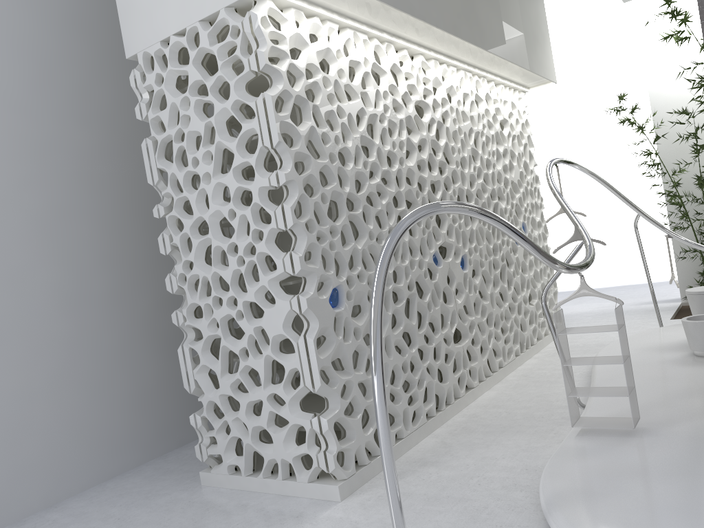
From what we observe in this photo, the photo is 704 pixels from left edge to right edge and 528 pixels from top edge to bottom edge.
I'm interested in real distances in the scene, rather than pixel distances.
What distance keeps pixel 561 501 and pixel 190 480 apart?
2.81 m

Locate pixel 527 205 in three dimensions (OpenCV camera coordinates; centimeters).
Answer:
(211, -70, 733)

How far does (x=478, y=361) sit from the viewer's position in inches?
220

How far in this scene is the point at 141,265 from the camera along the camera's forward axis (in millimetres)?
5433

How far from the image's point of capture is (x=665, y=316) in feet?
25.4

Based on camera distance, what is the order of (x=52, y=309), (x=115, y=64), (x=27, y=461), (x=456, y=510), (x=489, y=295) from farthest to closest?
(x=489, y=295), (x=115, y=64), (x=52, y=309), (x=27, y=461), (x=456, y=510)

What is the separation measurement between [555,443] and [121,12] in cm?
423

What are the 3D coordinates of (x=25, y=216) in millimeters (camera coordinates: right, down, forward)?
(-2485, -358, 4634)

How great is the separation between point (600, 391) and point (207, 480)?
8.99 ft

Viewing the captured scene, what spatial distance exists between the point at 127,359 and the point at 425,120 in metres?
3.30

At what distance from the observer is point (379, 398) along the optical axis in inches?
106

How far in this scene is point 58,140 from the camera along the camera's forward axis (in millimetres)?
4929

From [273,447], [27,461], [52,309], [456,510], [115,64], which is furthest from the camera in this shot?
[115,64]

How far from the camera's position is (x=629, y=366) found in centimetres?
362

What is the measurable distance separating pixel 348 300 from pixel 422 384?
3.63ft

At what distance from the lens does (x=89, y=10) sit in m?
5.32

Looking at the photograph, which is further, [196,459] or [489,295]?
[489,295]

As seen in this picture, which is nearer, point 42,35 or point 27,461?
point 27,461

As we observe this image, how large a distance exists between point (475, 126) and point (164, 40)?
10.9 ft

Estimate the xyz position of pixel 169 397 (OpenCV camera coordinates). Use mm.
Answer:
(-1645, 1205, 5493)

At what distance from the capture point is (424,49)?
5376 millimetres

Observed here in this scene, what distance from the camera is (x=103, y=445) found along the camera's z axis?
4918 mm

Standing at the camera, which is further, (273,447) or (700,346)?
(700,346)
